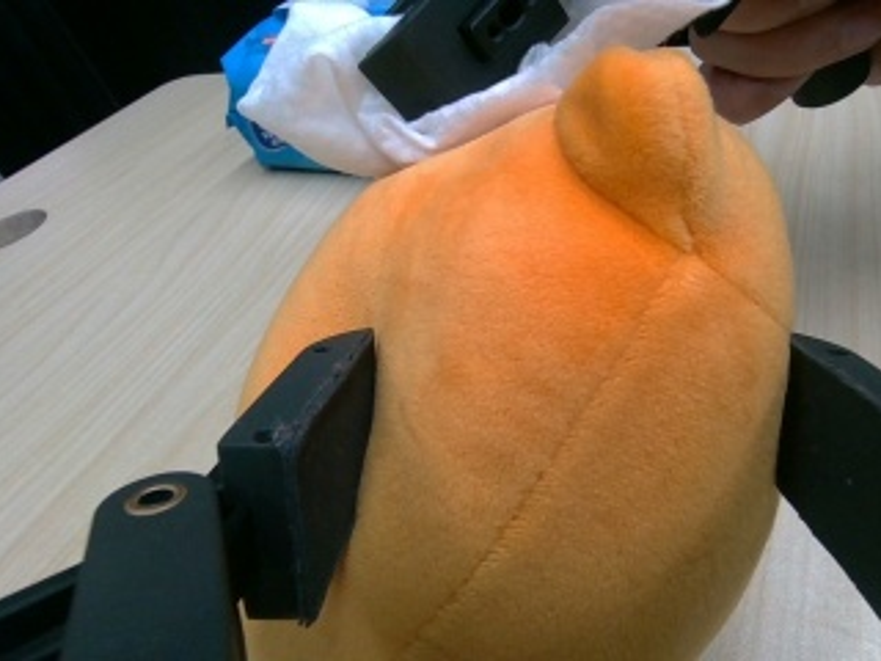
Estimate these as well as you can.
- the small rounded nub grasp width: 22 mm.
